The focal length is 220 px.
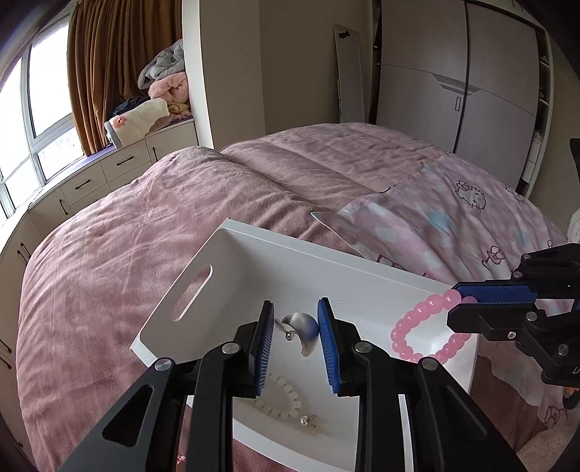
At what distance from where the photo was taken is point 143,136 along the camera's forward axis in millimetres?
1092

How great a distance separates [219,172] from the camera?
47.0 cm

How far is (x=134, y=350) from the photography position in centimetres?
16.2

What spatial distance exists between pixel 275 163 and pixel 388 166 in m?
0.371

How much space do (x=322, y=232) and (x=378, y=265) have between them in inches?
6.07

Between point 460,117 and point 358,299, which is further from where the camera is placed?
point 460,117

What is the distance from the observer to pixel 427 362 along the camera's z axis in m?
0.065

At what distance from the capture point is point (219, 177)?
453 mm

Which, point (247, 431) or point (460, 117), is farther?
point (460, 117)

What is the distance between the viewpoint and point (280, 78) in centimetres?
125.2

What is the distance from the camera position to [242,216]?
1.199ft

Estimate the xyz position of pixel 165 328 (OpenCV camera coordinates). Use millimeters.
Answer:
(-137, 84, 202)

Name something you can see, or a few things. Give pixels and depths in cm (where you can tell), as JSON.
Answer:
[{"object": "pink bead bracelet", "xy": [424, 326]}, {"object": "pink bedspread", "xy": [108, 232], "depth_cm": 40.8}, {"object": "silver earring", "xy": [302, 326], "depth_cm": 11.6}, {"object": "white tray", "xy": [203, 264], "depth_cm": 23.9}, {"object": "pale bead bracelet", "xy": [281, 399]}]

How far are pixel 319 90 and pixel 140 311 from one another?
195.4cm

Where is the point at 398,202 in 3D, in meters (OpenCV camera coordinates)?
(0.248, -0.112, 0.470)

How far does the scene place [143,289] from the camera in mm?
305

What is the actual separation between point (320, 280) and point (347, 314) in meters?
0.066

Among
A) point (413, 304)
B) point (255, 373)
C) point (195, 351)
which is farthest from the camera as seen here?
point (195, 351)
